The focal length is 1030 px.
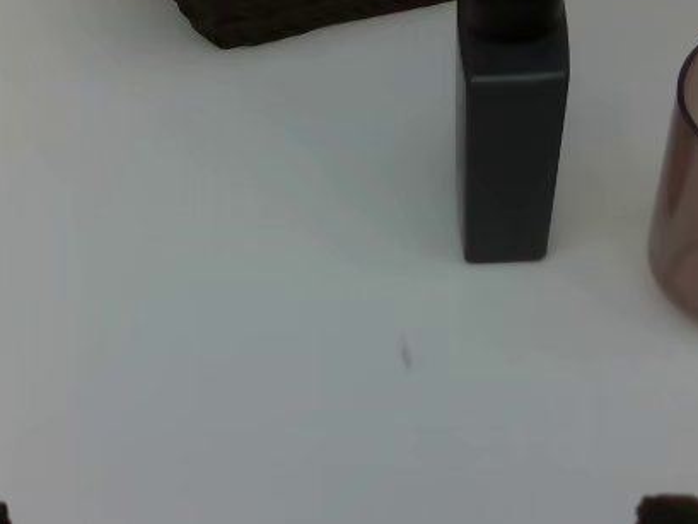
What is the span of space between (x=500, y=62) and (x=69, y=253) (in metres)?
0.207

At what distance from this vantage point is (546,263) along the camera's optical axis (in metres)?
0.429

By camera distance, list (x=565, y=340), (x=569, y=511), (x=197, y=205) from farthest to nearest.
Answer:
(x=197, y=205), (x=565, y=340), (x=569, y=511)

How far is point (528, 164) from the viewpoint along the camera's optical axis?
14.98 inches

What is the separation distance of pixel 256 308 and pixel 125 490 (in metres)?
0.091

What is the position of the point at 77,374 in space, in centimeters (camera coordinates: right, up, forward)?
(-10.9, -4.5, 41.0)

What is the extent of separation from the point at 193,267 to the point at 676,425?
19.9cm

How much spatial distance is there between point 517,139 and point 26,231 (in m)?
0.221

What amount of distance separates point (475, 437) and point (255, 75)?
0.214m

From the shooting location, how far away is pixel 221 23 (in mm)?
495

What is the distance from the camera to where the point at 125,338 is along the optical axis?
1.374ft

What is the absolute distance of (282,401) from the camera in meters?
0.399

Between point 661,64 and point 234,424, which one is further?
point 661,64

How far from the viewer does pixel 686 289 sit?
38.8 cm

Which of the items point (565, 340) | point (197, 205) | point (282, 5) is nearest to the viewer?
point (565, 340)

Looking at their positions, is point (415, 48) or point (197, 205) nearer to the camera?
point (197, 205)

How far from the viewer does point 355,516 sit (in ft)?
1.215

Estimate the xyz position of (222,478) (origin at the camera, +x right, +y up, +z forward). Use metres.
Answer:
(-0.047, -0.080, 0.381)

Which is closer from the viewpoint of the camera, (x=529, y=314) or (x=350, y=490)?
(x=350, y=490)

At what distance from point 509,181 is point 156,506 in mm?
176

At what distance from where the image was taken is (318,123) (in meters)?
0.482

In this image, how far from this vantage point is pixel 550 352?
404 mm

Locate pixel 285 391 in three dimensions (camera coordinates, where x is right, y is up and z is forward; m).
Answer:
(-0.024, -0.050, 0.401)
